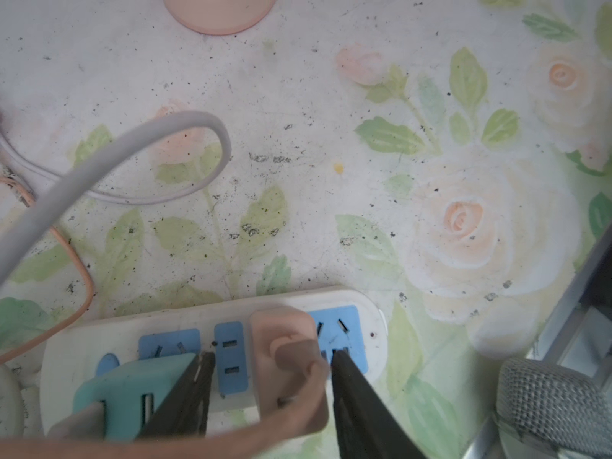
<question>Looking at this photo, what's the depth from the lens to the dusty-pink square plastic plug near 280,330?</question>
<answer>10.0cm</answer>
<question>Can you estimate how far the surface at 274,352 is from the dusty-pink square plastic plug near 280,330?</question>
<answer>0.8cm</answer>
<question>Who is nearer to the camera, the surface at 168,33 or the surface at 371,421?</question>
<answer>the surface at 371,421</answer>
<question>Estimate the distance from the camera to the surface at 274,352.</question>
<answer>9.5cm</answer>
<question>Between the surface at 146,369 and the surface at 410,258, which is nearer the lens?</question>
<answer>the surface at 146,369</answer>
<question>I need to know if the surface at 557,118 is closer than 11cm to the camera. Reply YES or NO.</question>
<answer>NO</answer>
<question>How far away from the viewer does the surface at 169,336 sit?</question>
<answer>13.7cm</answer>
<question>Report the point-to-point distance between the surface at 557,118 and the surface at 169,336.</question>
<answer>32.1cm</answer>
